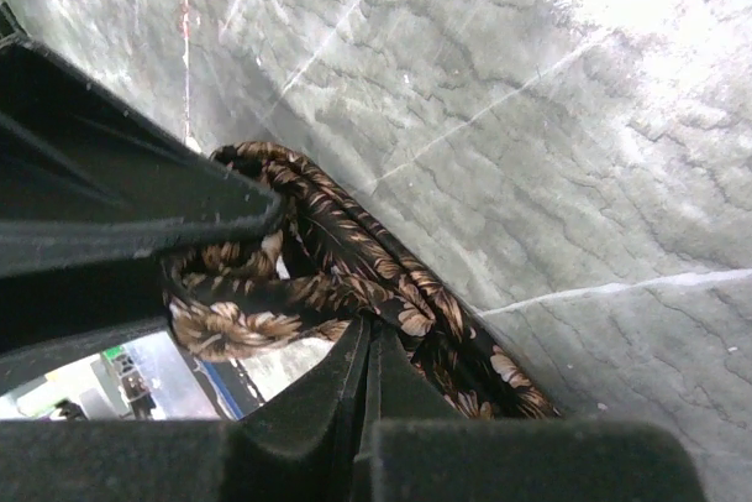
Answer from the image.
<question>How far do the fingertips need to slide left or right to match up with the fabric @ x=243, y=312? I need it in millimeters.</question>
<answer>31 to the left</answer>
